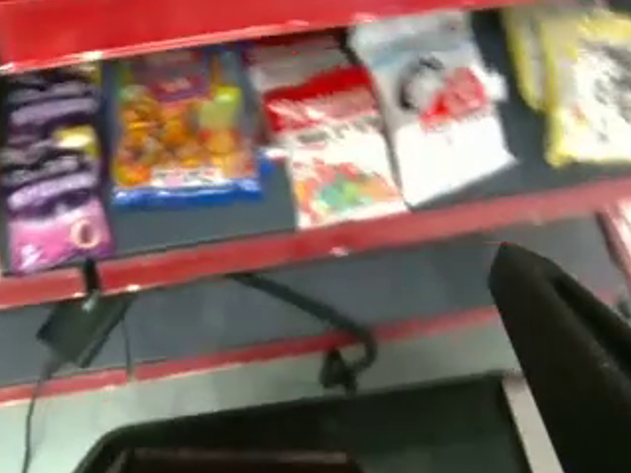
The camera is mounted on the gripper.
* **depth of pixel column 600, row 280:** 1250 mm
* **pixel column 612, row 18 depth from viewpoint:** 877 mm
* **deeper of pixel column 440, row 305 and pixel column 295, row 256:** Pixel column 440, row 305
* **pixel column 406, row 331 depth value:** 1206 mm
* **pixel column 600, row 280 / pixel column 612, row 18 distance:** 526 mm
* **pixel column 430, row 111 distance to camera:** 768 mm
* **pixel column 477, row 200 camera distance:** 793 mm
